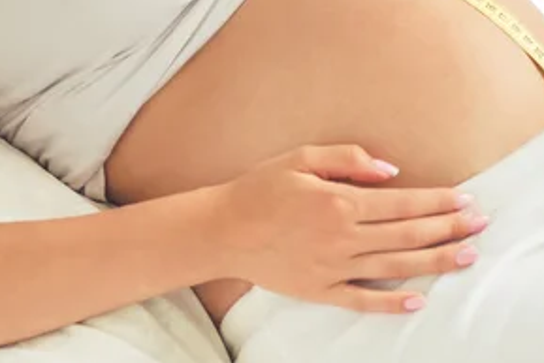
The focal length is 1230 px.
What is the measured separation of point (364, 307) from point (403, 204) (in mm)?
89

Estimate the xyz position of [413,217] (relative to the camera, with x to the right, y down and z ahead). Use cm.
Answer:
(12, 3, 100)

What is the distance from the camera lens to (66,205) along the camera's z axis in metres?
1.13

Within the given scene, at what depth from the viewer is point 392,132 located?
3.49 ft

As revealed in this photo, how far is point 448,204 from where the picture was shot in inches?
39.9

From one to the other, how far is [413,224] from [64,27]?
1.28 ft

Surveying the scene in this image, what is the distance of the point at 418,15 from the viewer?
1113 millimetres

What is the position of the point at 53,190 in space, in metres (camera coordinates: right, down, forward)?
(-0.20, 0.01, 1.14)

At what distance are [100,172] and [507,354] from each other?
1.45 ft

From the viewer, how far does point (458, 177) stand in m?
1.05

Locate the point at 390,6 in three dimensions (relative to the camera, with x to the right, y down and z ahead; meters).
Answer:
(0.11, -0.16, 1.12)

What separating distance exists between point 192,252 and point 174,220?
0.10 feet

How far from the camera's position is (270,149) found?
3.57ft

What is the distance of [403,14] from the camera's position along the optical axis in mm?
1115

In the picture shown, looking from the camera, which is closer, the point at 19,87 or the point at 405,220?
the point at 405,220

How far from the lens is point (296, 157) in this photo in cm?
101

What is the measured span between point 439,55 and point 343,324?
0.84 feet

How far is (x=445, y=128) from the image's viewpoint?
1057 mm

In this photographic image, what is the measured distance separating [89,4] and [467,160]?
1.26 feet
